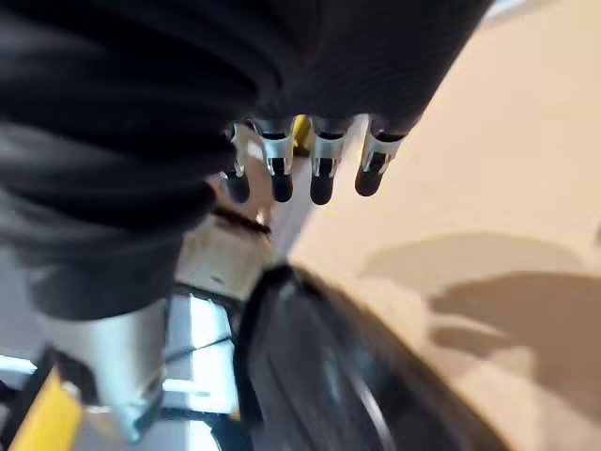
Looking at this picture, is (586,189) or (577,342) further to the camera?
(586,189)

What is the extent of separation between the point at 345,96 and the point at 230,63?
0.129 feet

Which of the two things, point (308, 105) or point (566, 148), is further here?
point (566, 148)

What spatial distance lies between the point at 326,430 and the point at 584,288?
15.7 cm

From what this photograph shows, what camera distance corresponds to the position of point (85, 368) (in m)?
0.072

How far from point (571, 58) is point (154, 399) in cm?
31.1

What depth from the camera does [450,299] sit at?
0.210 metres

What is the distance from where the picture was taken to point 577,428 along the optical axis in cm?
13.4

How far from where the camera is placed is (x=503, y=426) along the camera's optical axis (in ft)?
0.511

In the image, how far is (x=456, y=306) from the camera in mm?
204

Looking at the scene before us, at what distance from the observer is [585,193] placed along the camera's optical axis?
0.546ft

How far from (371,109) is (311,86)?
0.022 metres

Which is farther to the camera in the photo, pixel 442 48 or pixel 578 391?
pixel 578 391

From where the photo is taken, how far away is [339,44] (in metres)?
0.066

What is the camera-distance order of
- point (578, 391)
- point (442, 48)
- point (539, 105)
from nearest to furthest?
1. point (442, 48)
2. point (578, 391)
3. point (539, 105)

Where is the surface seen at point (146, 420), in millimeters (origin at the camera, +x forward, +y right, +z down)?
(101, -47, 61)

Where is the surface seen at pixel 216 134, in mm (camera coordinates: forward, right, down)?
(62, -15, -22)

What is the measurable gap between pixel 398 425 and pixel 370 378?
24 millimetres

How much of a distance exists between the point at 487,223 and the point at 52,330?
240 millimetres

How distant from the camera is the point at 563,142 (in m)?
0.185

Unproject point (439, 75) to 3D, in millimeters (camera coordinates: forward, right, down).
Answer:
(83, 43, -46)

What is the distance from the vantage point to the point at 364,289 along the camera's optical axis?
28.0cm

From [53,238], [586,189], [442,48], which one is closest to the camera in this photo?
[53,238]
